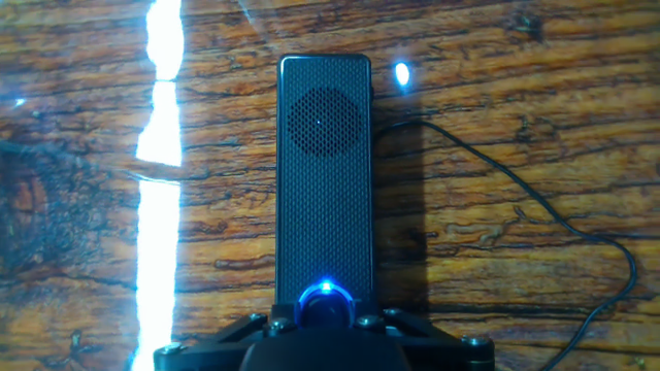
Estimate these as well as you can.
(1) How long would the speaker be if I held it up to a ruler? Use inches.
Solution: Approximately 5.5 inches
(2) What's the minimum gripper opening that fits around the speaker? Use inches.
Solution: Approximately 2.2 inches
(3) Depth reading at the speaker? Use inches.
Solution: Approximately 10.6 inches
